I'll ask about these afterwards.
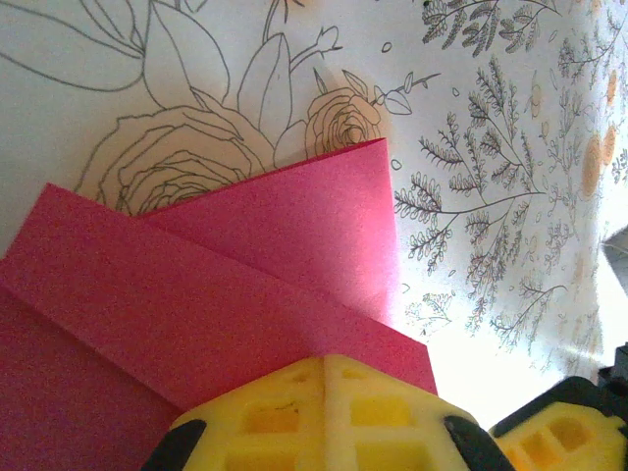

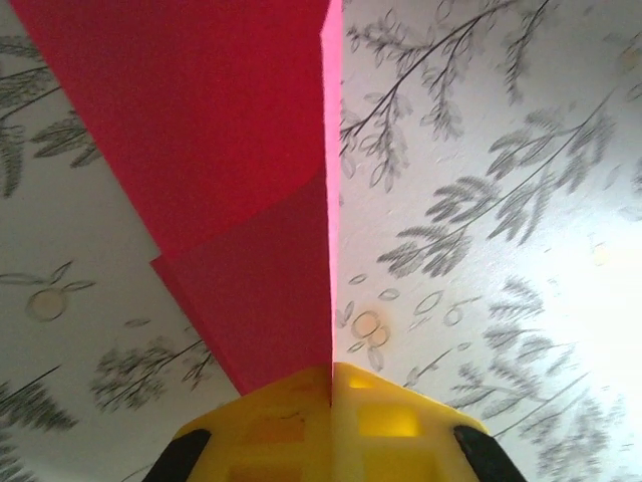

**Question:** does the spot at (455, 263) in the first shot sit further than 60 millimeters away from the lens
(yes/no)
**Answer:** yes

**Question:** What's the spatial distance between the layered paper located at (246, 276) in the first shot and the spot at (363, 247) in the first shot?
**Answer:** 36 millimeters

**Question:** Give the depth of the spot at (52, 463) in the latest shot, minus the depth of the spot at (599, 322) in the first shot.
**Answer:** -213 millimeters

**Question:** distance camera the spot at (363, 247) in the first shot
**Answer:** 97 millimeters

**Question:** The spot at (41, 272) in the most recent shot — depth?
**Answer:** 97 millimeters

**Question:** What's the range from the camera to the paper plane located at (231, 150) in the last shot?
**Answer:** 105 millimeters

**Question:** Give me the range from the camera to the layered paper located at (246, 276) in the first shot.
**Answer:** 73 millimeters

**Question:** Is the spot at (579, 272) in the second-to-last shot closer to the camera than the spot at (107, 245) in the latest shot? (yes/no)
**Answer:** no

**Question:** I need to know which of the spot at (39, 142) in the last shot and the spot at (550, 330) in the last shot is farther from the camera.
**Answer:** the spot at (550, 330) in the last shot

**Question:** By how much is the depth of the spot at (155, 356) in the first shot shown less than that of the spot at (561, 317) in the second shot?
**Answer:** 85 millimeters

